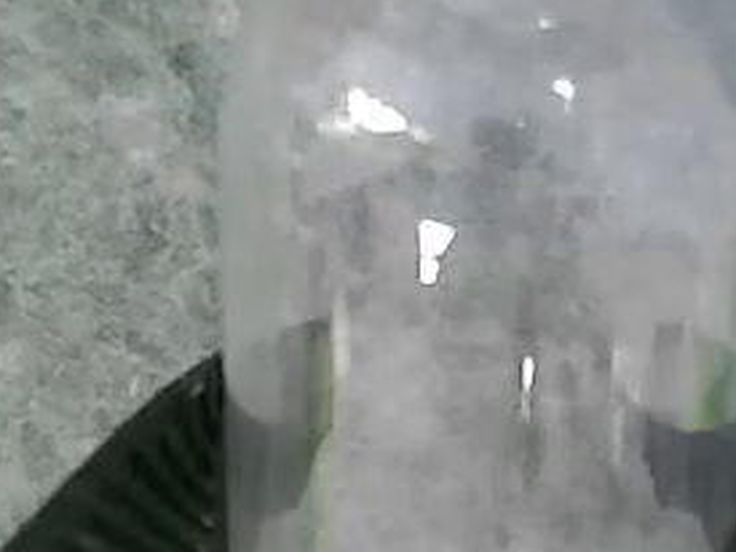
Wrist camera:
- I'd like the distance from the camera to the point at (523, 113). Give it in centimetres.
= 12.7
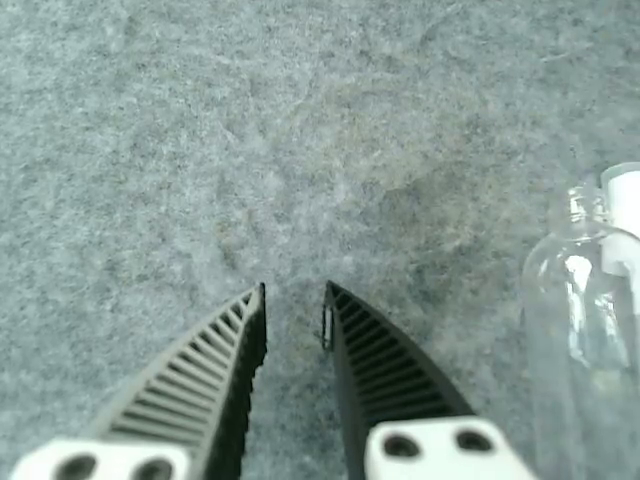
- I'd like the distance from the camera to the point at (156, 227). Give it in centimetres.
= 16.1
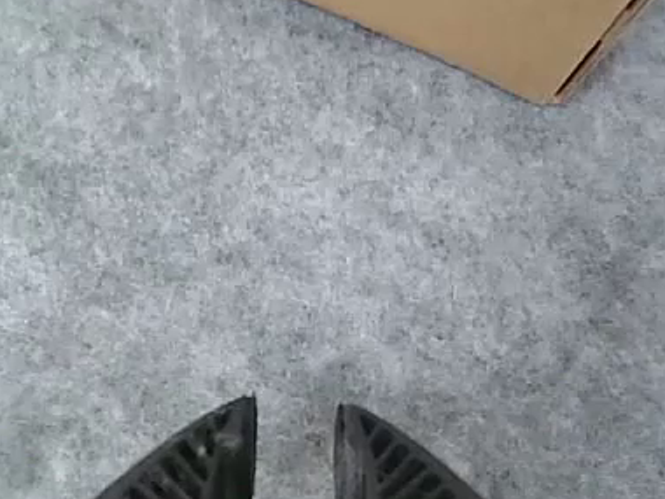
- I'd like the distance from the camera to the point at (566, 7). Give it in centimetres.
= 15.7
